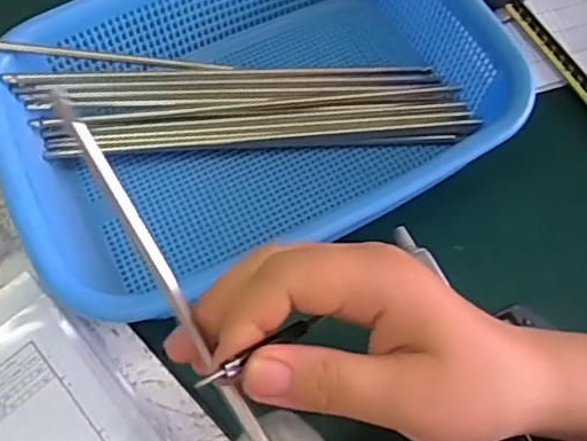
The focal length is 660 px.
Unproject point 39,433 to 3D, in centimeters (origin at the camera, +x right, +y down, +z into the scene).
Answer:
(-12.2, 10.1, 33.4)

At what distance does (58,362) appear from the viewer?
1.152ft

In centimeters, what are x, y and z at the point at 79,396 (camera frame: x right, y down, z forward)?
(-10.6, 8.6, 34.3)

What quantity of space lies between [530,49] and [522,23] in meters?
0.022

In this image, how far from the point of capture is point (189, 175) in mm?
423

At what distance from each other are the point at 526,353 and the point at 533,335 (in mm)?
16

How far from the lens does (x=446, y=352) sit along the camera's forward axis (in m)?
0.219

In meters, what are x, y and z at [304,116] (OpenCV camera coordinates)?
(0.008, -0.070, 0.426)

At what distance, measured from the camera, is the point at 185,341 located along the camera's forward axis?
0.240 metres

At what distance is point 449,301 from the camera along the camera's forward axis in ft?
0.747

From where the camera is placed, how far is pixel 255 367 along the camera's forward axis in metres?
0.216

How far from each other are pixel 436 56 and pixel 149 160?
202mm

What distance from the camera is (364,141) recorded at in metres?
0.423

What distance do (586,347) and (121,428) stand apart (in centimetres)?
21.9

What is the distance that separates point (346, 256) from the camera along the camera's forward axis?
22.4 centimetres

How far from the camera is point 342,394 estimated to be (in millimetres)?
215
